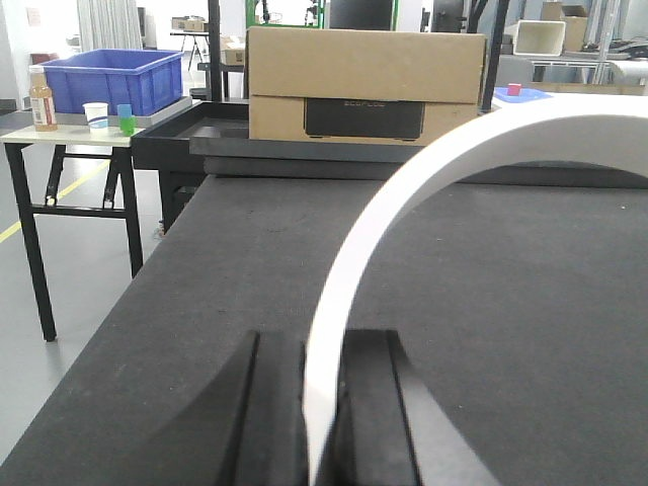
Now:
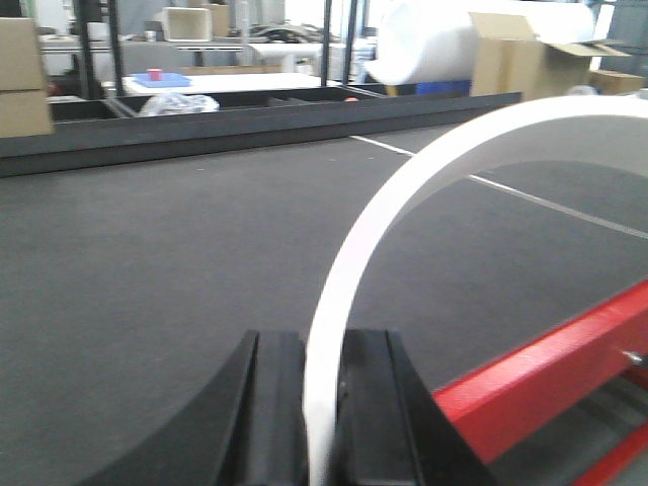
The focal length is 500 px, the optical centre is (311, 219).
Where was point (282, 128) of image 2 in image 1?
hidden
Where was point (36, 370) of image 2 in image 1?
hidden
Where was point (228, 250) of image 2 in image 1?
[442, 276]
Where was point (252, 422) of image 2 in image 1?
on the gripper
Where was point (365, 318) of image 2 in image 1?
[634, 390]
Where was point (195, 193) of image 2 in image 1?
hidden
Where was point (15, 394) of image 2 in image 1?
hidden
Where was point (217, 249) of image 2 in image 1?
[429, 273]
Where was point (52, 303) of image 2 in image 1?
[274, 310]
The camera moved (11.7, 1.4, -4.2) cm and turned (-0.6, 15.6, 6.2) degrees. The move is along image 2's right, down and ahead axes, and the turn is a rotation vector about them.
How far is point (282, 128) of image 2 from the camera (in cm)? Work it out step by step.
Same point in image 1: hidden, so can't triangulate
Estimated depth ≈ 132.8 cm
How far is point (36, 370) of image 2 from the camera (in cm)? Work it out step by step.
Same point in image 1: hidden, so can't triangulate
Estimated depth ≈ 48.8 cm
